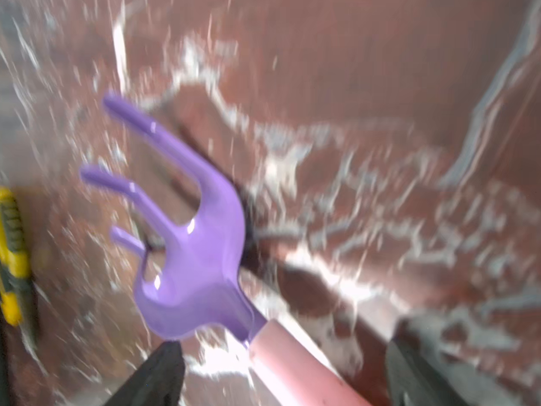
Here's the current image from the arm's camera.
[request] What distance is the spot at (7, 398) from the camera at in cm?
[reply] 45.3cm
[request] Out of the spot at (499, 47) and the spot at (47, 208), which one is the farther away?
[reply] The spot at (47, 208)
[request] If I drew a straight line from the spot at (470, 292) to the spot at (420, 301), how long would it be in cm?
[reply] 1.4cm
